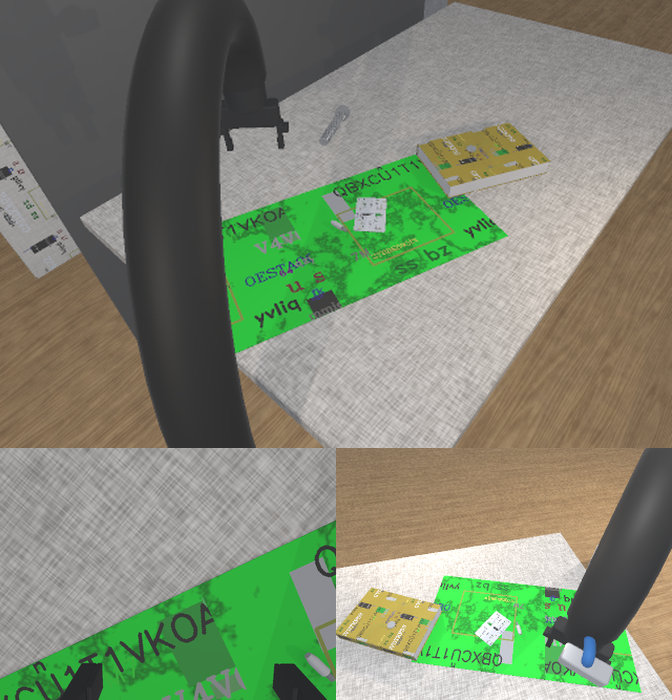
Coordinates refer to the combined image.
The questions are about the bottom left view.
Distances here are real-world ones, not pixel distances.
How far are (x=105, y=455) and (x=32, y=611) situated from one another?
0.150m

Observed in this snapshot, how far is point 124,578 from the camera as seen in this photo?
253mm

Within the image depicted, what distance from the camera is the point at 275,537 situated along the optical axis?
0.248 m

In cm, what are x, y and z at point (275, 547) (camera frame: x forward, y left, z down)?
(24.9, -9.3, -2.3)

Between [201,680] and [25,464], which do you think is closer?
[25,464]

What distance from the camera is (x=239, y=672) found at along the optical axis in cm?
26.6

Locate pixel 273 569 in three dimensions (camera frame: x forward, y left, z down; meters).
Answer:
(0.251, -0.093, -0.004)

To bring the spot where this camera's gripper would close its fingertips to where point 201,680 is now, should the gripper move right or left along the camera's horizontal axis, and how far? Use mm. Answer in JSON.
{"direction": "right", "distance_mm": 22}

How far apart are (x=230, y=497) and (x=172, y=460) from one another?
57 millimetres

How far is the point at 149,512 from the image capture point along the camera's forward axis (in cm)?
24.4

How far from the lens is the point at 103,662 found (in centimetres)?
26.3

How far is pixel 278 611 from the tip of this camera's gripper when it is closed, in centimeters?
15.9

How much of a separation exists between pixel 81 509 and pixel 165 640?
13.5 cm

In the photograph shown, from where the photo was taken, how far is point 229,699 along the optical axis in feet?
0.886

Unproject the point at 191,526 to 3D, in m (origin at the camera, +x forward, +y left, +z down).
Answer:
(0.246, -0.020, -0.041)

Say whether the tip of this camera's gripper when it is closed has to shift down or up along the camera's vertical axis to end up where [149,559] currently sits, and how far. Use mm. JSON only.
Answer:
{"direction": "up", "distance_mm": 57}

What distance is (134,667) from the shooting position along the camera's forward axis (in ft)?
0.867

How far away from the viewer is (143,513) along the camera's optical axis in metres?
0.244

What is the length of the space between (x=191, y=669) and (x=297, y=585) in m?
0.121

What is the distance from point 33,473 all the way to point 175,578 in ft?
0.485

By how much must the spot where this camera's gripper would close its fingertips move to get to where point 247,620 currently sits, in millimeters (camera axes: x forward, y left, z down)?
(132, -63, -3)

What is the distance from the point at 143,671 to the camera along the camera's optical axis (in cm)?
26.5

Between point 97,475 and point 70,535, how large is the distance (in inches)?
2.15
